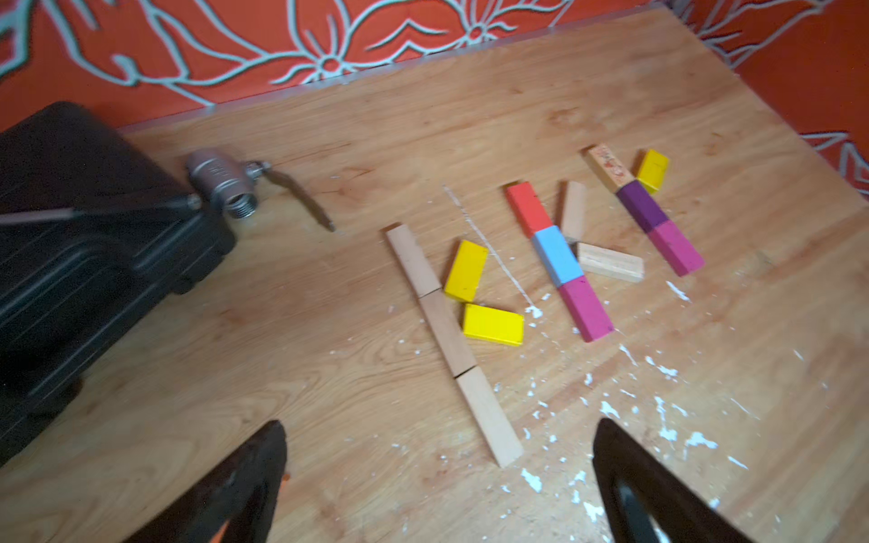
(1) For alignment with the metal valve at 220,182, what lateral step should the arm take? [centimeters]
Solution: 20.3 to the left
(2) How much farther forward along the approach axis is the metal valve at 220,182 than the fingertips? [centimeters] Number only.
Solution: 22.0
